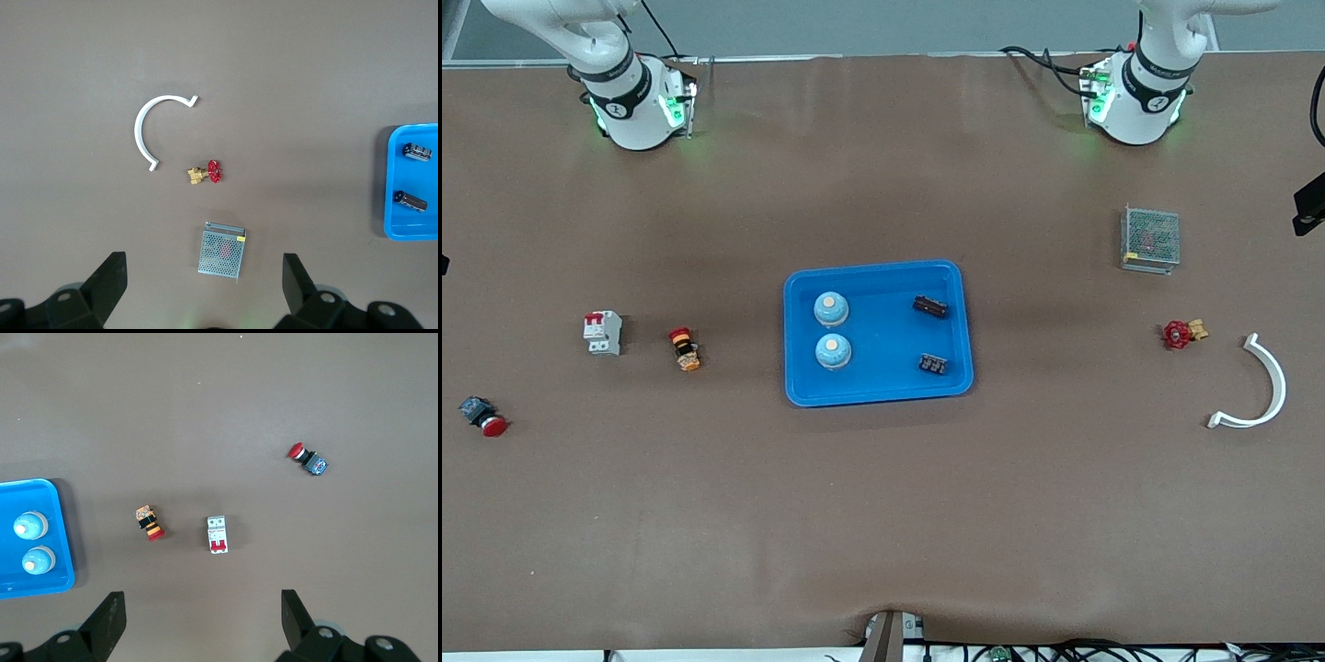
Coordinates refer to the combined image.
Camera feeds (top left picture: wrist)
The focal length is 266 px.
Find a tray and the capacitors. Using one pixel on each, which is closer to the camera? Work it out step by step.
Tray: pixel (404, 226), depth ≈ 62.2 cm
Capacitors: pixel (417, 152), depth ≈ 56.5 cm
Depths: 56.5 < 62.2
Answer: capacitors
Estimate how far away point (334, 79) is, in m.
0.574
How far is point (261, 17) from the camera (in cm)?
55.9
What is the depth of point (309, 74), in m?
0.574
